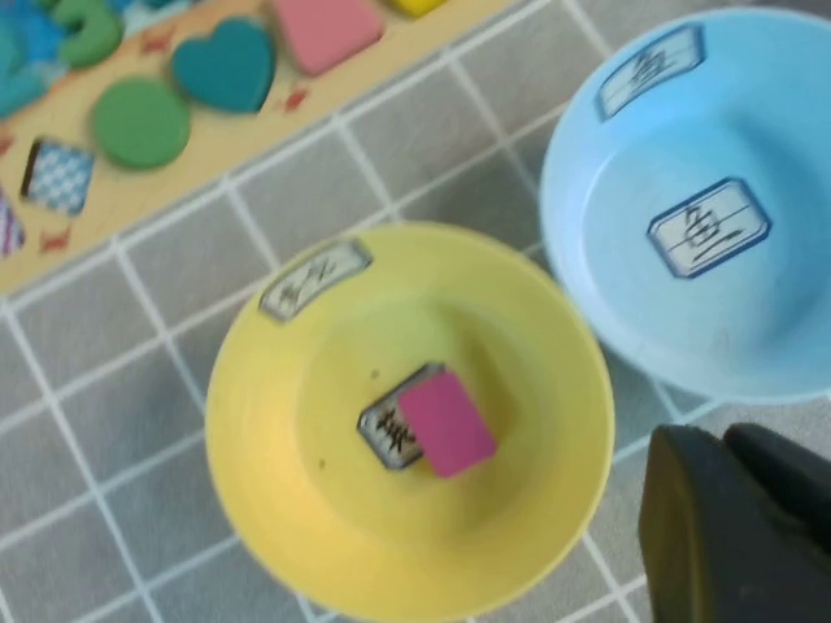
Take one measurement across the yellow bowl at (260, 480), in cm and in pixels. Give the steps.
True size ≈ 12.0 cm
Opposite edges: (205, 422), (613, 422)
Size in pixels = 613 − 205 = 408 px
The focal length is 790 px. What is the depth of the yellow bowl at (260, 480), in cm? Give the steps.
Distance from the camera = focal length × true size / size in pixels = 790 × 12.0 / 408 = 23.2 cm
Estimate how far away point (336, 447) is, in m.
0.277
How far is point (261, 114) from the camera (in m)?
0.299
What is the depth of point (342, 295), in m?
0.271
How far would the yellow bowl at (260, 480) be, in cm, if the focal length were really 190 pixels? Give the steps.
Distance from the camera = focal length × true size / size in pixels = 190 × 12.0 / 408 = 5.6 cm
